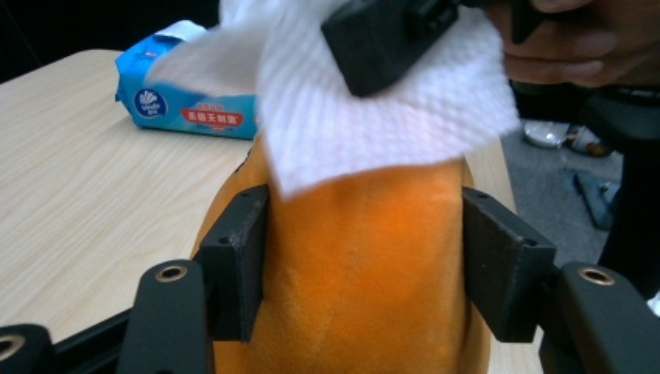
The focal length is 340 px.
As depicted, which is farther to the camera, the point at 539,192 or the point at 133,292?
the point at 539,192

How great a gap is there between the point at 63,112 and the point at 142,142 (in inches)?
5.07

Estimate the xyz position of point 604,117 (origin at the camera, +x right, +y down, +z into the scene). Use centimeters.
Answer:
(23.7, -6.0, 28.9)

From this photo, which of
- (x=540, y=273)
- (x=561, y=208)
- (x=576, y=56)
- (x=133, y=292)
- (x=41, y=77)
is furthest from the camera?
(x=561, y=208)

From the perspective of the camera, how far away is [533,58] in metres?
0.152

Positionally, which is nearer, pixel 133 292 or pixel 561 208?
pixel 133 292

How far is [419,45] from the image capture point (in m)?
0.089

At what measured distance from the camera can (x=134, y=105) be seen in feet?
1.046

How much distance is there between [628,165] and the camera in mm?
323

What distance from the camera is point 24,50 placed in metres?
1.187

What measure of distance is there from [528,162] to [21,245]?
154.4 cm

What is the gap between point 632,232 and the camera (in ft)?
1.138

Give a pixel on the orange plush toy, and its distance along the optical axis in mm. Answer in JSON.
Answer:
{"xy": [358, 273], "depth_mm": 80}

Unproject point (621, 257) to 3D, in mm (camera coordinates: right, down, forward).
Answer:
(321, 77, 368)

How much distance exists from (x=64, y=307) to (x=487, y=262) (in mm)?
230

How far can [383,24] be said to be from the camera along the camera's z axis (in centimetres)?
8.0

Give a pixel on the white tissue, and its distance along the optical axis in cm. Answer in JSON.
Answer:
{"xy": [374, 100], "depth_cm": 8.8}

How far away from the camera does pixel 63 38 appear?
114.5 cm

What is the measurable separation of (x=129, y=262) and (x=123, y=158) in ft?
0.416
